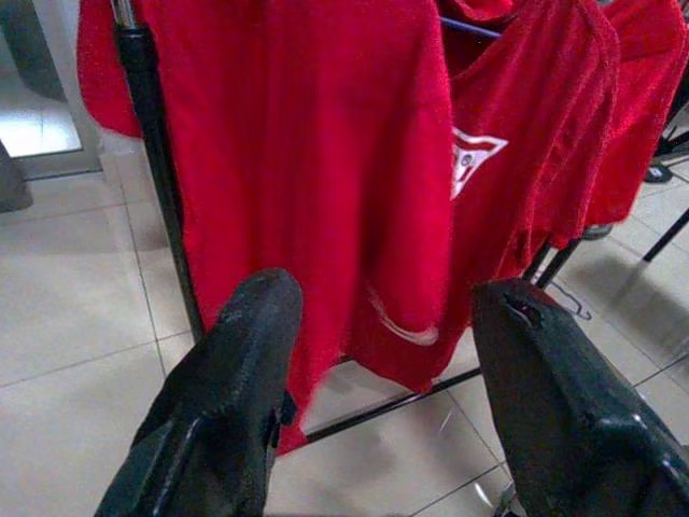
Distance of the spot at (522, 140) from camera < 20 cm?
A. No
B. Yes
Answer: A
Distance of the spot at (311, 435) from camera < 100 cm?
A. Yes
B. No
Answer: A
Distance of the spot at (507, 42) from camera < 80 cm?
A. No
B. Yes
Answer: B
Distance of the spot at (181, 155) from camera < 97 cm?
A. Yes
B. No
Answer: A
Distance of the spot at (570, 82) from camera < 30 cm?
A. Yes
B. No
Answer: B
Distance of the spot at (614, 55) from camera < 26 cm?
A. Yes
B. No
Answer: B
